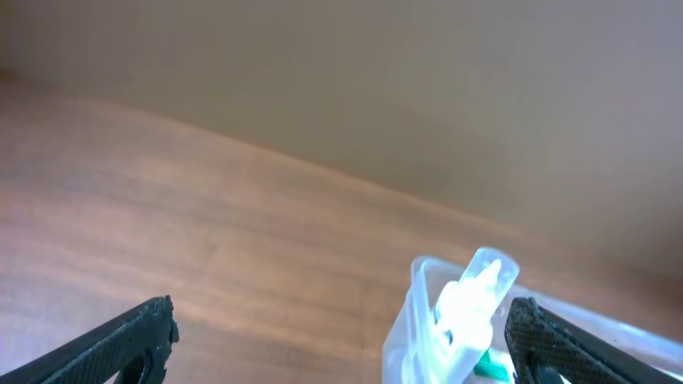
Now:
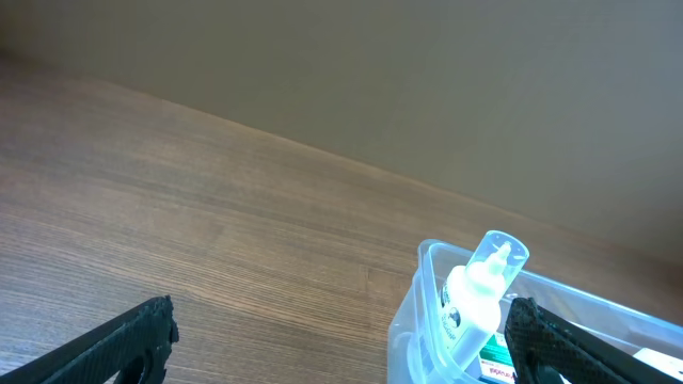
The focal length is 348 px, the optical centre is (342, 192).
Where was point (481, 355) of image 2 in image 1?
[475, 372]
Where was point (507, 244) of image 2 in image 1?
[497, 262]
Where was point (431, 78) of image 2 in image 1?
[423, 96]
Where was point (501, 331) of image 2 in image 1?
[495, 343]
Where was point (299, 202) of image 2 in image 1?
[294, 219]
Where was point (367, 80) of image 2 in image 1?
[361, 98]
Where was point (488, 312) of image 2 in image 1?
[480, 330]
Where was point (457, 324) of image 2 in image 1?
[449, 342]
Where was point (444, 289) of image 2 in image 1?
[436, 307]
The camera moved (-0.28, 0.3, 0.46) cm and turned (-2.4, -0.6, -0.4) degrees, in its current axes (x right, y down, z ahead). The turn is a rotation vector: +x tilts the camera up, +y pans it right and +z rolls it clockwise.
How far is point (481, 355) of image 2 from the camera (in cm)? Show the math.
Match in image 1: (475, 372)
Lens distortion: small
Without the rotation = (475, 372) rotated by (2.4, 0.6, 0.4) degrees = (475, 355)
Parallax in x = 475 − 481 = -6 px, too small to triangulate
Estimated depth ≈ 29.2 cm
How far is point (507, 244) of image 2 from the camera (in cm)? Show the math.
Match in image 1: (497, 262)
Lens distortion: small
Without the rotation = (497, 262) rotated by (2.4, 0.6, 0.4) degrees = (500, 248)
Parallax in x = 500 − 507 = -7 px, too small to triangulate
Estimated depth ≈ 22.3 cm
